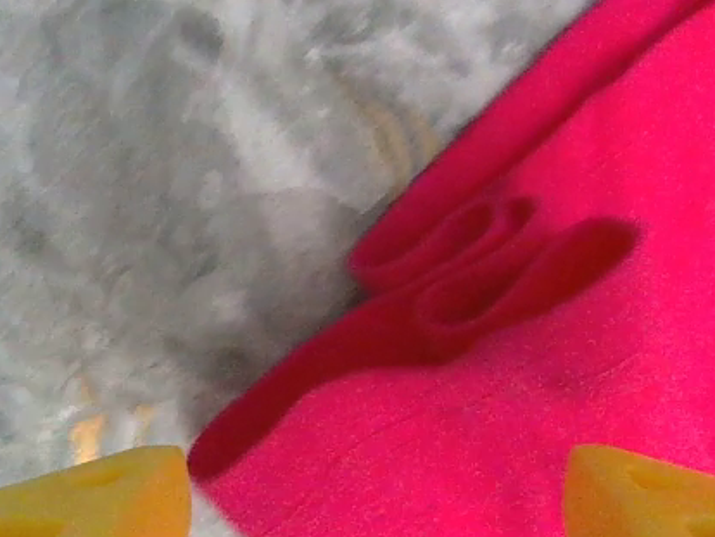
camera to the t-shirt @ (705,246) distance pls
Spell it out.
Fifteen centimetres.

What's the distance from my viewpoint to the point at (423,113)? Spell it out.
Twelve centimetres.

I'm trying to tell which is farther from the camera, the small ripple @ (479,271) or the point at (607,168).
The point at (607,168).

Figure out whether the point at (109,142) or the point at (607,170) is nearer the camera.
The point at (109,142).

The point at (125,347) is how far from the camera? Spell it out.
Twelve centimetres.

How far from the camera would you say the point at (19,201) is? Spell it out.
Ten centimetres.

Give me the range from the camera to the point at (132,339). Spell it out.
Twelve centimetres.

